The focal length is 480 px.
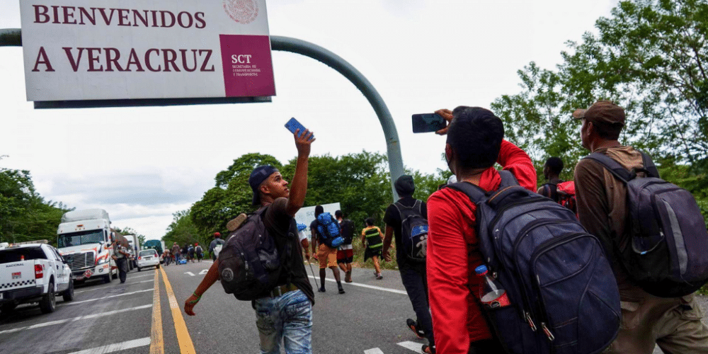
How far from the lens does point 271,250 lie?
8.70 feet

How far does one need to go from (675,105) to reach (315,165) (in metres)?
40.0

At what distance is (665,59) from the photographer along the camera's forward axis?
62.2ft

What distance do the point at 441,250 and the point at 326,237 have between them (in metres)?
8.68

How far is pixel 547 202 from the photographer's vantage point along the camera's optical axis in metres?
1.58

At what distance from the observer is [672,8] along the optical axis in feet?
61.8

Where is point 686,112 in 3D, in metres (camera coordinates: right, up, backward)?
(13.06, 2.52, -19.03)

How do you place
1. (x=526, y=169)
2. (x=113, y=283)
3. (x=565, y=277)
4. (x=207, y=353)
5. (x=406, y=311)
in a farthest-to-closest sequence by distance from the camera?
(x=113, y=283), (x=406, y=311), (x=207, y=353), (x=526, y=169), (x=565, y=277)

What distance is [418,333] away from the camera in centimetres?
520

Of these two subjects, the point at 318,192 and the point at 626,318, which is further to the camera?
the point at 318,192

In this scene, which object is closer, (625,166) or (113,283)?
(625,166)

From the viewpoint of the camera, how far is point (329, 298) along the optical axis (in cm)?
920

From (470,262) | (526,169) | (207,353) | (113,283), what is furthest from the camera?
(113,283)

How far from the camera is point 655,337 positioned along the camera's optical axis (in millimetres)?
2148

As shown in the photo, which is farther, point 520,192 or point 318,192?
point 318,192

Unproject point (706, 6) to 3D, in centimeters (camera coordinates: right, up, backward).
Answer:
(1225, 595, -1684)

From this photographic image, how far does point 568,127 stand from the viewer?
2428 centimetres

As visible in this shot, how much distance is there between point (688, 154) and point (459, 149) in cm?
1968

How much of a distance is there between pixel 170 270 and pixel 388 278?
822 inches

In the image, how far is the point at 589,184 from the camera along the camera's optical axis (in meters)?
2.24

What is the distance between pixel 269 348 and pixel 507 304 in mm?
1775

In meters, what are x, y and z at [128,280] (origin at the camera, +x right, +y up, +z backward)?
(-11.35, -5.19, -24.38)

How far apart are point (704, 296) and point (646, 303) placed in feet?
16.6
